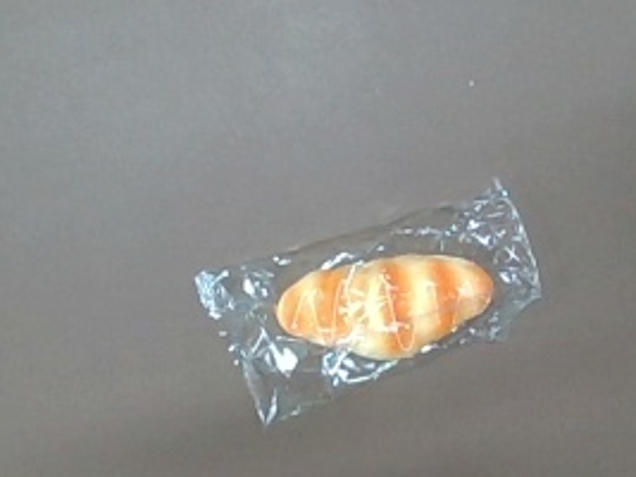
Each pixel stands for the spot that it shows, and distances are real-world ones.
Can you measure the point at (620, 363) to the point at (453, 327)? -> approx. 0.120 m
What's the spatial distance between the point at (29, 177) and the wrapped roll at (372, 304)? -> approx. 0.225 m
